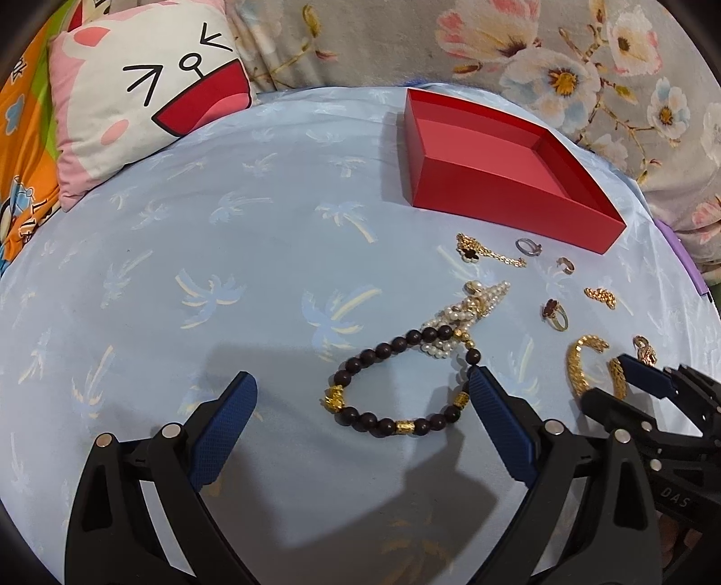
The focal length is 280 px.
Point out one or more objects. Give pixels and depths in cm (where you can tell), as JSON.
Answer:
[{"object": "dark bead bracelet", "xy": [387, 392]}, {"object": "open red box", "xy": [509, 179], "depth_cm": 18.2}, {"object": "pearl bracelet", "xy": [463, 314]}, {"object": "cat cushion", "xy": [136, 104]}]

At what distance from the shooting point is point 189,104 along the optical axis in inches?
10.49

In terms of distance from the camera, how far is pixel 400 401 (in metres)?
0.118

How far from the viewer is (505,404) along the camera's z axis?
0.080 meters

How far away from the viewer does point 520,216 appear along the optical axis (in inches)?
8.20

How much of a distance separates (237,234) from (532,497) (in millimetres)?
205

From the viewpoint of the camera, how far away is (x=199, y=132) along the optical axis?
0.298m

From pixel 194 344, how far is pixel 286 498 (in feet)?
0.286

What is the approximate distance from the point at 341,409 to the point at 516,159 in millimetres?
395

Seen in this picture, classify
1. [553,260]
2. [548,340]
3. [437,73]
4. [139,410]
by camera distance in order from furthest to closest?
[437,73] → [553,260] → [548,340] → [139,410]

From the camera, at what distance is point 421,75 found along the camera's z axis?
1.270ft

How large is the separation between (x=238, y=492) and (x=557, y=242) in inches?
12.12

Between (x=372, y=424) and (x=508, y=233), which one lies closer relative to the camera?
(x=372, y=424)

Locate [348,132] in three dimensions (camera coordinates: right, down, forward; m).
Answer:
(-0.016, -0.206, 0.314)

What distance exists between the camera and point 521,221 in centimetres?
21.2

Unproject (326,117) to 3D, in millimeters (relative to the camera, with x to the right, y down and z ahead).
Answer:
(-47, -245, 330)

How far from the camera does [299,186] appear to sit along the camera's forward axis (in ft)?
0.731

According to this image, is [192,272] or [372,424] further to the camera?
[192,272]
